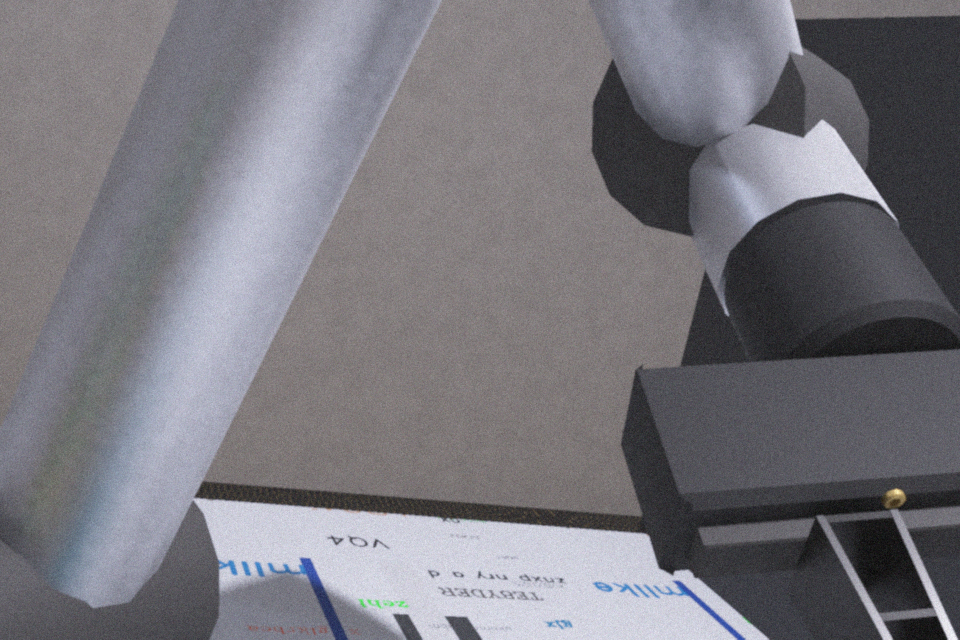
Query: Any idea how far pixel (101, 632) is from pixel (467, 235)?
(A) 75.0 cm
(B) 549.4 cm
(C) 282.9 cm
(D) 145.6 cm
Result: (C)
Query: In the actual world, pixel (223, 602) is how far from pixel (915, 312)?
(A) 28.1 cm
(B) 41.4 cm
Result: (B)
Query: What's the range from the camera to pixel (360, 109)?
(A) 24.8 cm
(B) 80.5 cm
(C) 44.7 cm
(D) 145.0 cm
Result: (A)
Query: Seen from the camera, which is farther off, pixel (126, 79) or pixel (223, 602)?
(A) pixel (126, 79)
(B) pixel (223, 602)
Result: (A)
Query: Has pixel (818, 74) got more than 50 cm of space between it and the camera?
(A) Yes
(B) No
Result: (B)
Query: Which has the larger distance to the camera, pixel (101, 632) or pixel (467, 235)?
(A) pixel (467, 235)
(B) pixel (101, 632)
Result: (A)
Query: Estimate depth: pixel (915, 312).
(A) 26.8 cm
(B) 44.2 cm
Result: (A)
Query: From pixel (360, 109), how far is pixel (126, 79)?
(A) 426.5 cm
(B) 163.1 cm
(C) 100.8 cm
(D) 263.8 cm
Result: (D)
